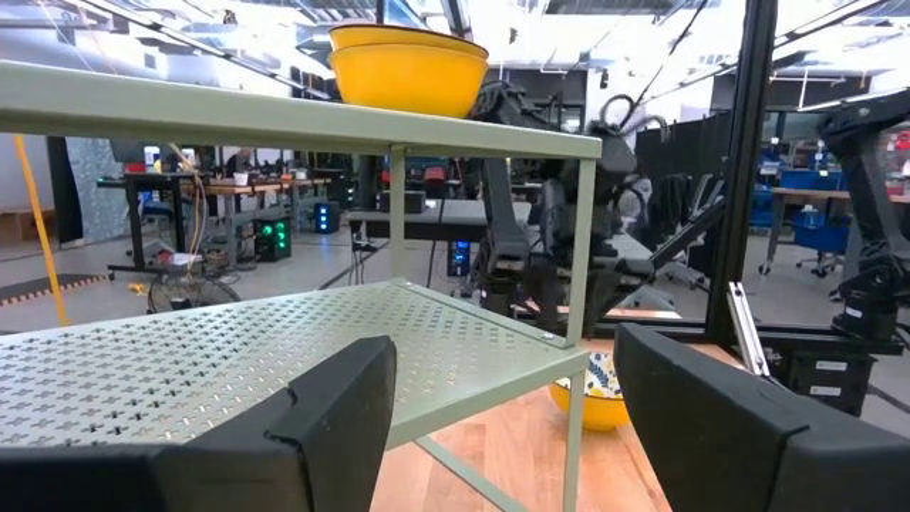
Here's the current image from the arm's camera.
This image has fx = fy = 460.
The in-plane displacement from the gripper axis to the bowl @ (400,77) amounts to 5 cm to the left and 7 cm up.
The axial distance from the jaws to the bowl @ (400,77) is 24 cm.
